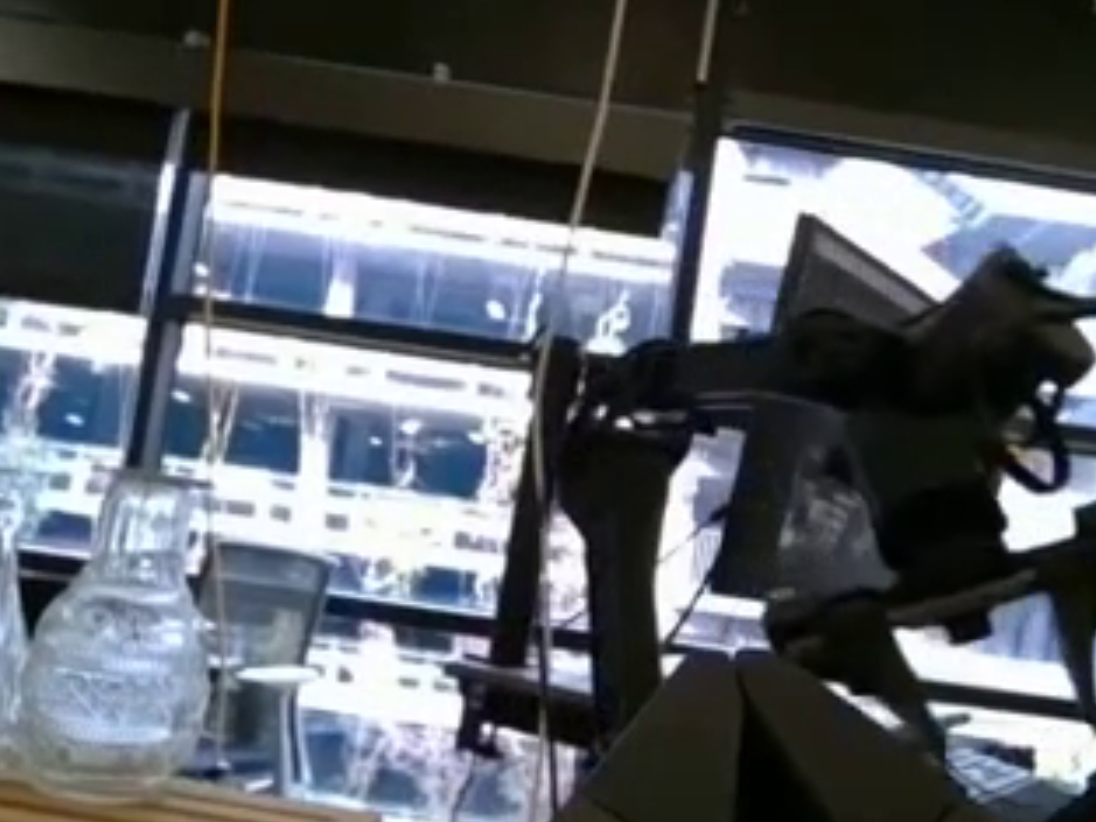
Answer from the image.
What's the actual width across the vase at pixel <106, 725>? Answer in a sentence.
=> To grasp the vase at pixel <106, 725>, the gripper must open about 63 millimeters.
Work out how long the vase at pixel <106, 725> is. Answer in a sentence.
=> At its longest, the vase at pixel <106, 725> measures roughly 130 millimeters.
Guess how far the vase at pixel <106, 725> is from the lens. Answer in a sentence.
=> From the lens, the vase at pixel <106, 725> is about 446 millimeters away.
